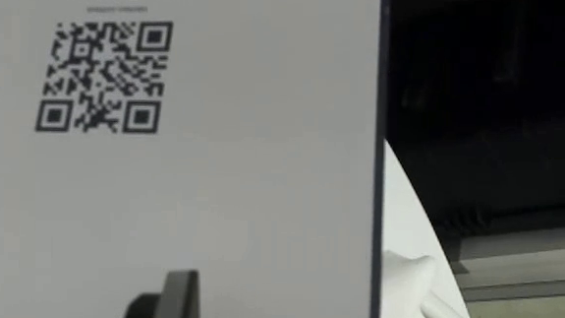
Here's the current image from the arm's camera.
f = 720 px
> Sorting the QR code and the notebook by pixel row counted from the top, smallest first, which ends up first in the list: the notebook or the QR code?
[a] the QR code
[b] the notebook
[a]
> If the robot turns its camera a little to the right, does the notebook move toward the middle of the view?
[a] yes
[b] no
[b]
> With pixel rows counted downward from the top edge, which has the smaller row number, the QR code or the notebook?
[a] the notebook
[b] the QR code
[b]
